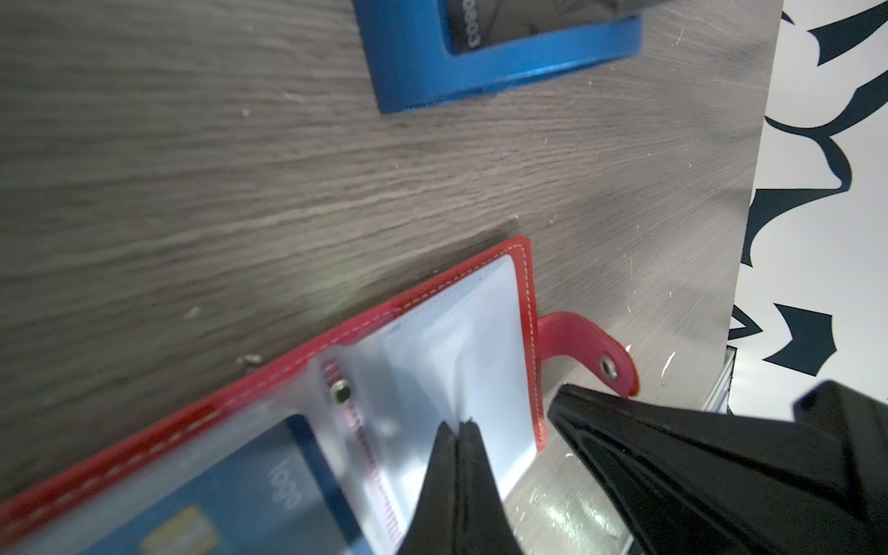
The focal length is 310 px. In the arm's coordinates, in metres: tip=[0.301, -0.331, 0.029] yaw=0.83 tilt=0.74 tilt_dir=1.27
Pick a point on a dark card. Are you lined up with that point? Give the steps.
Dark card: pixel (509, 23)
Spot straight below the gripper: (421, 422)
Gap right in the picture: about 0.002 m
Gap up in the picture: about 0.102 m
Picture right, in the arm's axes = (cos(yaw), sin(yaw)) = (cos(0.83), sin(0.83)) = (0.675, 0.738)
Picture up, in the arm's axes = (-sin(yaw), cos(yaw)) = (-0.738, 0.675)
Move = gap right * picture right + gap up * picture up = 0.002 * (0.675, 0.738) + 0.102 * (-0.738, 0.675) = (-0.074, 0.070) m
Goal = tip + move = (0.301, -0.331) + (-0.074, 0.070) = (0.227, -0.261) m
Distance to move = sqrt((-0.074)^2 + 0.070^2) = 0.102 m
Lined up (within 0.02 m)? 0.102 >= 0.02, so no
